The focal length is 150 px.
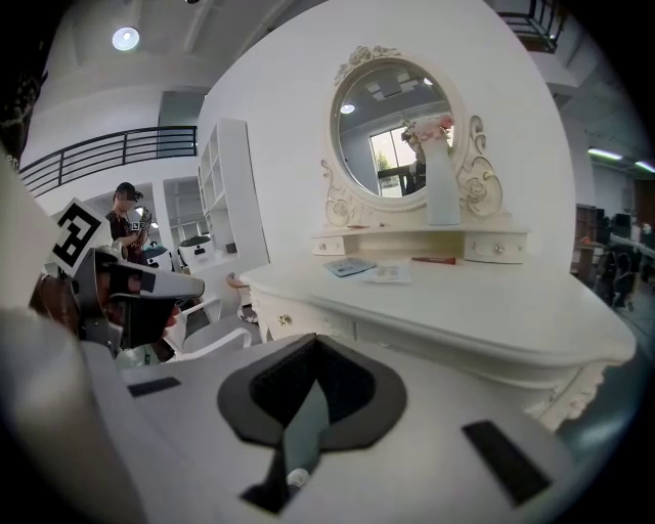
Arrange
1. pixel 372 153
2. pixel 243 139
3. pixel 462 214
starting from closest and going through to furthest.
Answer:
1. pixel 462 214
2. pixel 372 153
3. pixel 243 139

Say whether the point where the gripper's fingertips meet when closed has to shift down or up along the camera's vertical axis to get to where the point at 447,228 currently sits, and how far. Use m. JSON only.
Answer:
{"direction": "up", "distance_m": 0.136}

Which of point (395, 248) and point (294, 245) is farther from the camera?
point (294, 245)

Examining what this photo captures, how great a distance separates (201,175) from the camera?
4.347 ft

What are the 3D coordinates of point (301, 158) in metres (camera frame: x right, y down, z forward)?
(-0.120, -0.531, 0.705)

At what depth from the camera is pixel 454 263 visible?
0.32m

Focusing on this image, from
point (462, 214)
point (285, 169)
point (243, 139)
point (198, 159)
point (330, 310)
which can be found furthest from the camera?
point (198, 159)

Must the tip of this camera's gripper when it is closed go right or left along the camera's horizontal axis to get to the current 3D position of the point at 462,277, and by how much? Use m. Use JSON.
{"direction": "right", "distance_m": 0.285}

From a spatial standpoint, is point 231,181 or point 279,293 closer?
point 279,293

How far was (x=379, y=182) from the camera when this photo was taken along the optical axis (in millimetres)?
533

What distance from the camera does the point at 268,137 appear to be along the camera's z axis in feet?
2.71

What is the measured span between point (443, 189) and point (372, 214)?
0.28 m

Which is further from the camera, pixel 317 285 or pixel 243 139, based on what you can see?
pixel 243 139

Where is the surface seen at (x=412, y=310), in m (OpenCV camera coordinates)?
(0.130, 0.073, 0.204)

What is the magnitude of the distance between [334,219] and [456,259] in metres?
0.50

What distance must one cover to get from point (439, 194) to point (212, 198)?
1827 mm

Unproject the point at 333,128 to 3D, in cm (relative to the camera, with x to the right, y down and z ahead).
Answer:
(3.6, -56.7, 54.0)

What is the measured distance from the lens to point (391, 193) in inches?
20.35

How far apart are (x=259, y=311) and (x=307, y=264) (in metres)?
0.27

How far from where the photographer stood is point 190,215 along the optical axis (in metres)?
2.73

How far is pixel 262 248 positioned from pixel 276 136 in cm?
81.4

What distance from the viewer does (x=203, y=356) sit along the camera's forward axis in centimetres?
42.5

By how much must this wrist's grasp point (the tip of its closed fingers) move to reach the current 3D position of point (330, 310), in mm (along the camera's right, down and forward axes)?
(17, 42, 184)

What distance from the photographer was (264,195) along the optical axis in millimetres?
1036

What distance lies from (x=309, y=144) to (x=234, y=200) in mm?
694

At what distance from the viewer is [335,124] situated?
0.54m

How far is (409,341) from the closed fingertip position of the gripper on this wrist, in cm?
16.9
